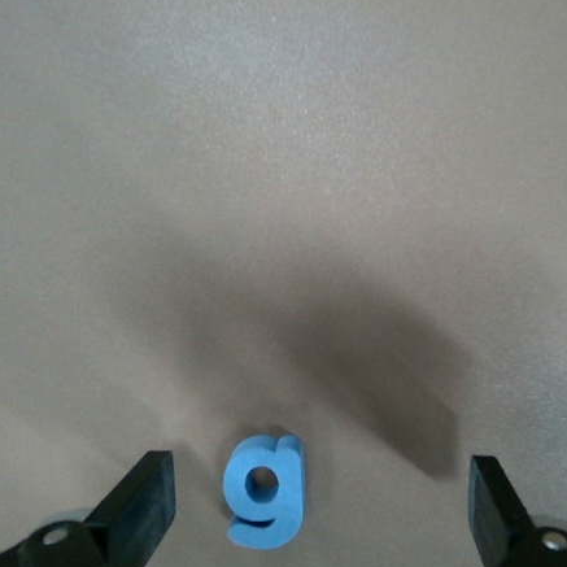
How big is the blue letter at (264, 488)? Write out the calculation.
Physical size ~ 3.4 cm
Edge pixels: (264, 435), (264, 549)
Size in pixels = 549 - 435 = 114 px
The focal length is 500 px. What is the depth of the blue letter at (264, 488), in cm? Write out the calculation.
Depth = focal length * physical size / size in pixels = 500 * 3.4 / 114 = 14.9 cm
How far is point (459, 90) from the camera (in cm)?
13.9
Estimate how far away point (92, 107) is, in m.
0.138
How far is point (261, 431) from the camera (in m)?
0.153
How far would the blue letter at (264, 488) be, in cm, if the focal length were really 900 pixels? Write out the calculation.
Depth = focal length * physical size / size in pixels = 900 * 3.4 / 114 = 26.8 cm
